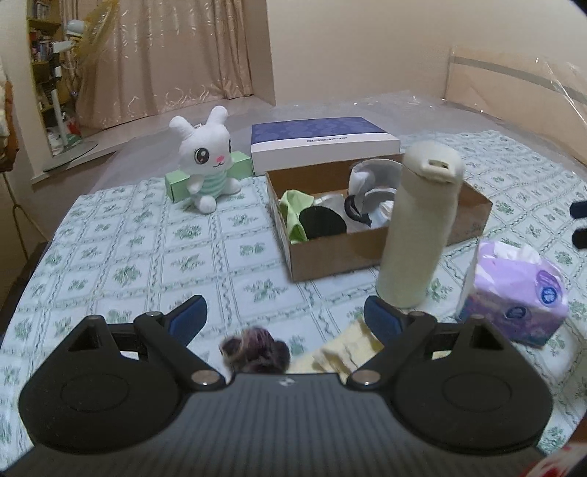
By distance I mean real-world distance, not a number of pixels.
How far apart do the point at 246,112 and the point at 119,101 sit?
1219mm

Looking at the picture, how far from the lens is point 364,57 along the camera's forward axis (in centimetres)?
126.1

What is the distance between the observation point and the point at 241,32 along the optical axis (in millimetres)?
1531

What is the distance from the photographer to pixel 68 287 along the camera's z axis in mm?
334

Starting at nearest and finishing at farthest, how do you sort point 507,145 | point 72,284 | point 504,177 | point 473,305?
point 473,305
point 72,284
point 504,177
point 507,145

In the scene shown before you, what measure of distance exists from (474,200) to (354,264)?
257 mm

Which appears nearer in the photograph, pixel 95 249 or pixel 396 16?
pixel 95 249

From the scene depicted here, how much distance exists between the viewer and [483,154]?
651 millimetres

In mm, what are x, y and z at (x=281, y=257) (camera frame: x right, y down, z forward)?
(-6, 35, 383)

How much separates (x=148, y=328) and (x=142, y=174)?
73.5cm

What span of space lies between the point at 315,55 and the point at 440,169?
4.350ft

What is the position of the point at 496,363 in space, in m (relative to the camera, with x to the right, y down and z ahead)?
(0.055, 0.034, 0.049)

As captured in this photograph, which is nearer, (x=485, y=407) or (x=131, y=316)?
(x=485, y=407)

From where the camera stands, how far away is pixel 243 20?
4.845ft

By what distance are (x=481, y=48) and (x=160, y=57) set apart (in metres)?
2.17

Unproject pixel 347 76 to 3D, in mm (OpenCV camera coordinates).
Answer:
(342, -862, 1307)

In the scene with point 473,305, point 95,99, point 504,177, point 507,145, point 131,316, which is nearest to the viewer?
point 473,305

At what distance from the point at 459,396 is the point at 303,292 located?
0.29m

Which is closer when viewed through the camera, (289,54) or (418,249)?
(418,249)

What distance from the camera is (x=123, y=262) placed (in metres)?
0.39

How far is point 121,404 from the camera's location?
0.136ft

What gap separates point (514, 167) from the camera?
0.59m

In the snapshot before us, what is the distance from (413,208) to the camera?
23.2 centimetres
